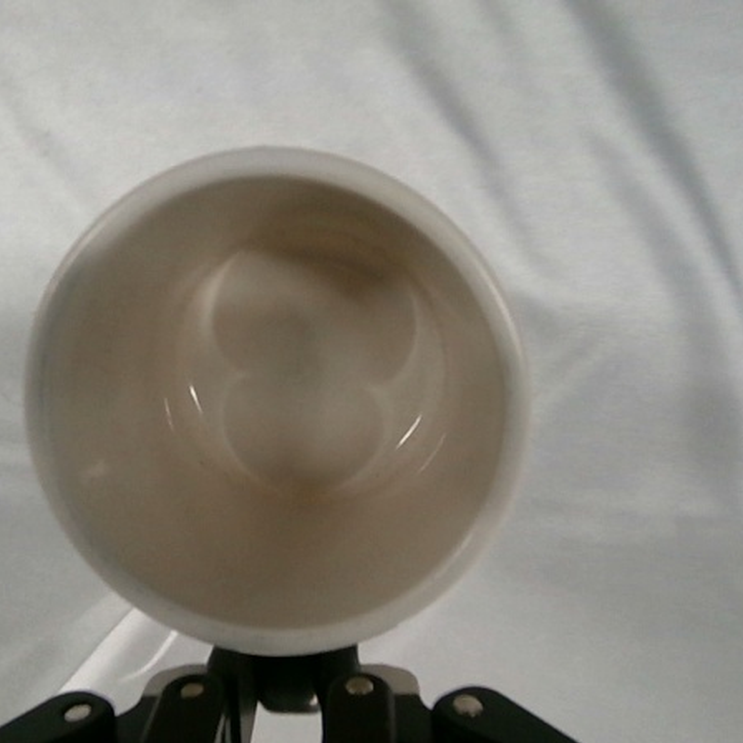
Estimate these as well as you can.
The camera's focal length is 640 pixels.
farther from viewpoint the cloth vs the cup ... the cloth
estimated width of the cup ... 4 inches
